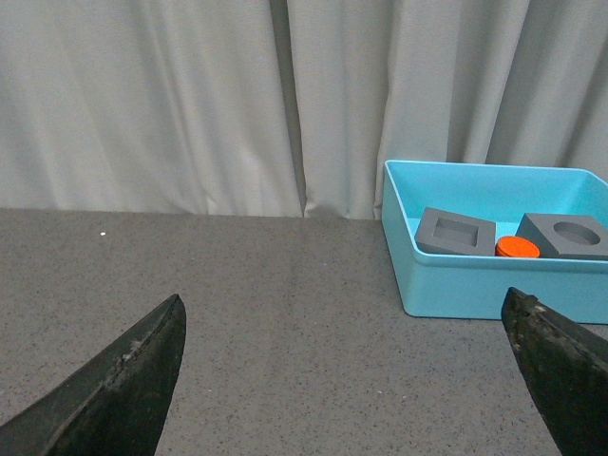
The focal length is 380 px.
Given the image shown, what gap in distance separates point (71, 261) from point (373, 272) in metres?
0.426

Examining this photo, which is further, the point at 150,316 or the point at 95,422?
the point at 150,316

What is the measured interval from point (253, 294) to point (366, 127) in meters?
0.300

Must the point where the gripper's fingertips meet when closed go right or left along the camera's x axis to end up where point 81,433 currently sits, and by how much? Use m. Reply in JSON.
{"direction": "left", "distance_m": 0.046}

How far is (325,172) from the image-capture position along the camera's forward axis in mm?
583

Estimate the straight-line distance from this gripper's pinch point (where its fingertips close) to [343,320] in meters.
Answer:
0.361

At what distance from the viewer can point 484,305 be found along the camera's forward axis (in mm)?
437

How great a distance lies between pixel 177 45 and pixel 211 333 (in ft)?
1.221

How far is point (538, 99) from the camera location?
0.550m

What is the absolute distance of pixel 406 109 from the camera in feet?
1.767

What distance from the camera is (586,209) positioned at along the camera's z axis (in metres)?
0.583

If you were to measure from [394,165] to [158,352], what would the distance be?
55.4 cm

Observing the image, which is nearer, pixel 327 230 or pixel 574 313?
pixel 574 313

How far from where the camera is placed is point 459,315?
451mm

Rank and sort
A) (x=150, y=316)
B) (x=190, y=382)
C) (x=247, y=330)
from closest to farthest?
(x=150, y=316) → (x=190, y=382) → (x=247, y=330)

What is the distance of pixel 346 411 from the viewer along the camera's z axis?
35.5 cm

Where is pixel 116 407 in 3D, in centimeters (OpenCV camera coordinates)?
(-3.4, 3.1, 6.8)

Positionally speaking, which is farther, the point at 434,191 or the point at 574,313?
the point at 434,191

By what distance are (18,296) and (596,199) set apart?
2.676 feet

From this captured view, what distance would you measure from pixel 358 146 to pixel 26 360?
0.501 meters

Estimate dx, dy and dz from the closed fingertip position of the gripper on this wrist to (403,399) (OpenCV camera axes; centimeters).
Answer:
(8.7, 14.3, 26.6)

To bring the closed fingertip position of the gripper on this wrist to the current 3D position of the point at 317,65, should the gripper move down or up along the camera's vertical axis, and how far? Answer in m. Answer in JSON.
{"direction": "up", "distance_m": 0.241}

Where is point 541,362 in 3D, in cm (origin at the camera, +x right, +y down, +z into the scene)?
(5.4, 2.9, 8.5)

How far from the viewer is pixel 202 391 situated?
0.370 metres

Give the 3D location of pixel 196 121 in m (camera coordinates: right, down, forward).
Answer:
(-0.156, -0.164, 0.548)

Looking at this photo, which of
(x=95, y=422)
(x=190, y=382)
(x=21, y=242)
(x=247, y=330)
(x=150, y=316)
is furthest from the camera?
(x=21, y=242)

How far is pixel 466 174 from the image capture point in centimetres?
59.9
